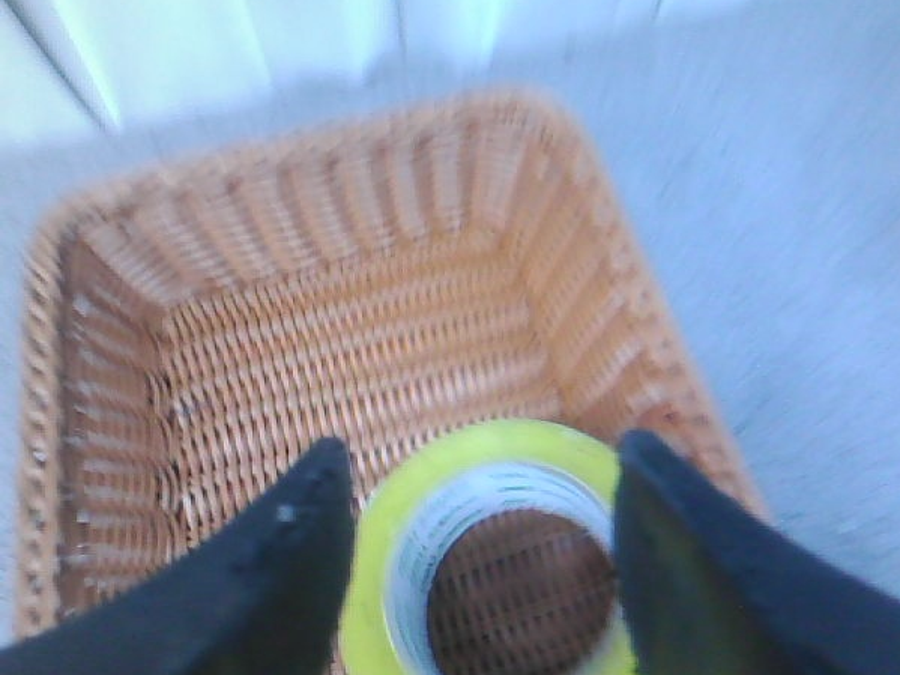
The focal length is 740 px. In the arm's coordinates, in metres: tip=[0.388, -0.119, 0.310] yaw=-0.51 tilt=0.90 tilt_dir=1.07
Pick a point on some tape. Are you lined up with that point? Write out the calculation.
Tape: at (490, 575)
Spot straight below the gripper: (466, 657)
Gap right in the picture ≈ 0.008 m
Gap up in the picture ≈ 0.029 m
Picture right, in the arm's axes = (cos(yaw), sin(yaw)) = (cos(-0.51), sin(-0.51)) = (0.873, -0.488)
Picture up, in the arm's axes = (-sin(yaw), cos(yaw)) = (0.488, 0.873)
Move = gap right × picture right + gap up × picture up = 0.008 × (0.873, -0.488) + 0.029 × (0.488, 0.873) = (0.021, 0.021) m
New position = tip + move = (0.388, -0.119) + (0.021, 0.021) = (0.409, -0.098) m
Distance to move = √(0.021² + 0.021²) = 0.030 m
Lined up (within 0.02 m)? 0.030 ≥ 0.02, so no
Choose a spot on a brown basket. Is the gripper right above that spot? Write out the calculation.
Brown basket: at (361, 310)
Spot straight below the gripper: (466, 657)
Gap right in the picture ≈ -0.054 m
Gap up in the picture ≈ 0.146 m
Picture right, in the arm's axes = (cos(yaw), sin(yaw)) = (cos(-0.51), sin(-0.51)) = (0.873, -0.488)
Picture up, in the arm's axes = (-sin(yaw), cos(yaw)) = (0.488, 0.873)
Move = gap right × picture right + gap up × picture up = -0.054 × (0.873, -0.488) + 0.146 × (0.488, 0.873) = (0.024, 0.154) m
New position = tip + move = (0.388, -0.119) + (0.024, 0.154) = (0.412, 0.035) m
Distance to move = √(0.024² + 0.154²) = 0.156 m
Lined up (within 0.02 m)? 0.156 ≥ 0.02, so no
